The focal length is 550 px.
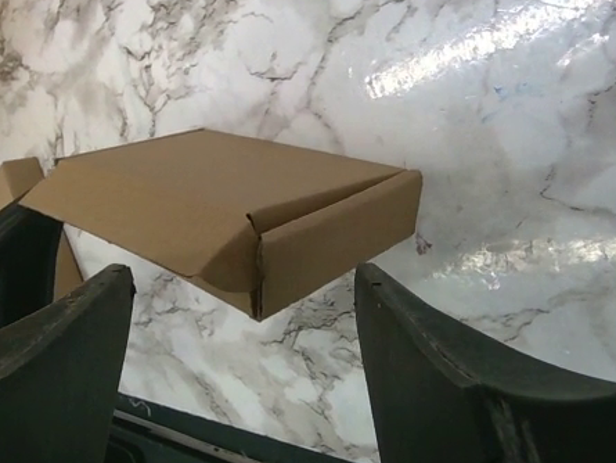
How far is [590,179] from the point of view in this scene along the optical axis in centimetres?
16.6

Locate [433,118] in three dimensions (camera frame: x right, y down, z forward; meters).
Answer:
(0.044, -0.040, 0.194)

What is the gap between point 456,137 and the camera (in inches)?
7.49

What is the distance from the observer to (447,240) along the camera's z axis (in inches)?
8.06

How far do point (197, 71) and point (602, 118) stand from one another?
0.189 meters

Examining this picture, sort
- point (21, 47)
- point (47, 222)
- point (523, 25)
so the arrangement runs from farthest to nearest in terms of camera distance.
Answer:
point (21, 47) > point (47, 222) > point (523, 25)

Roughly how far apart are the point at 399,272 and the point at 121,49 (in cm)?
21.7

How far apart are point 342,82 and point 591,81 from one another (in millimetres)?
90

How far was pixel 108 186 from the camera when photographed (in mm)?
191

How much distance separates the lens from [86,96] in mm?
363

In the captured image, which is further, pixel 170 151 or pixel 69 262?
pixel 69 262

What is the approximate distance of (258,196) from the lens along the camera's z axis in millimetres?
168

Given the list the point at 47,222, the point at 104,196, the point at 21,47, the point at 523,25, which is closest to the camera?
the point at 523,25

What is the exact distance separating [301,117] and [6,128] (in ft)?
1.257

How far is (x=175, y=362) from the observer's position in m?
0.382

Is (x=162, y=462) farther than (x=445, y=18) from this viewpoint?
Yes

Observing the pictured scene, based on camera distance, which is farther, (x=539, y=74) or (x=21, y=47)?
(x=21, y=47)

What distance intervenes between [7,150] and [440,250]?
0.459 meters

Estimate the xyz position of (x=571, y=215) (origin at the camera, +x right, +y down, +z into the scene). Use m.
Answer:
(0.080, -0.005, 0.173)

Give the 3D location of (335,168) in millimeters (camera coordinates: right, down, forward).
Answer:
(10, -24, 203)

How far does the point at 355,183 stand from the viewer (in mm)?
185

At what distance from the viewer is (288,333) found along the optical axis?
284mm

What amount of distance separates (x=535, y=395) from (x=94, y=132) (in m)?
0.364
